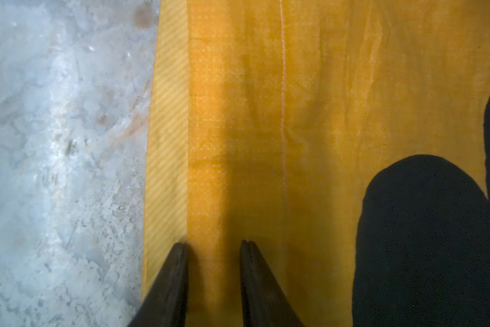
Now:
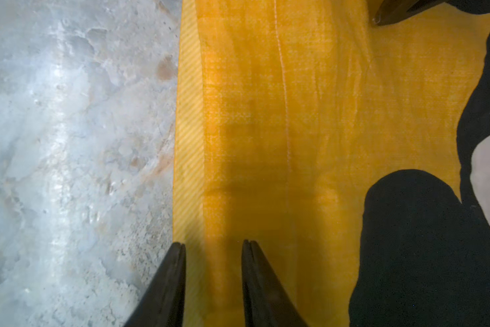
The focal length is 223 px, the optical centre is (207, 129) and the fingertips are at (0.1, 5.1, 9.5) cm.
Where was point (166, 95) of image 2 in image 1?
[144, 46]
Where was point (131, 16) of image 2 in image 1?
out of view
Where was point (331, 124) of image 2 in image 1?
[335, 92]
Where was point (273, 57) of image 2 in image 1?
[272, 8]
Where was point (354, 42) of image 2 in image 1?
out of view
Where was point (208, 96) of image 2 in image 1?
[195, 50]
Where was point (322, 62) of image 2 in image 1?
[330, 17]
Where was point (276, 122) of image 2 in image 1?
[271, 84]
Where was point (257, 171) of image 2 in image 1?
[250, 140]
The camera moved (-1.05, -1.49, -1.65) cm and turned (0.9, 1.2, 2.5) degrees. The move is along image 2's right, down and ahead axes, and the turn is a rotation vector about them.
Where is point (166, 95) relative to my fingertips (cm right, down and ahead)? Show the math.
In image 1: (144, 46)
Lens distortion: small
With the camera's turn undone = (144, 46) rotated by (-0.9, -1.2, -2.5) degrees = (136, 52)
Parallax in y = 52 - 95 = -43 px
Pixels from centre = 52 - 129 = -77 px
Depth = (focal length · move down - pixels from centre · move ahead) / parallax = (223 · (-1.49) - (-77) · (-1.65)) / (-43) = (-332.27 - 127.05) / (-43) = -459.32 / (-43) = 10.7 cm
Right of the camera = (x - centre x) · depth / focal length = (166 - 207) · 10.7 / 223 = -2.0 cm
Down from the camera = (y - centre y) · depth / focal length = (95 - 129) · 10.7 / 223 = -1.6 cm
From the fingertips = (right, down, depth) - fingertips = (-2.0, -1.6, 10.7) - (0.1, 5.1, 9.5) = (-2.1, -6.7, 1.2) cm
Between the fingers? no
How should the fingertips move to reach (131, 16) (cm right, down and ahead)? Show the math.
In image 1: out of view, so can't triangulate
Depth by eye ≈ 11.2 cm
Right of the camera ≈ -3.8 cm
Down from the camera ≈ -5.3 cm
From the fingertips = (right, down, depth) - fingertips = (-3.8, -5.3, 11.2) - (0.1, 5.1, 9.5) = (-3.9, -10.4, 1.7) cm
Between the fingers? no
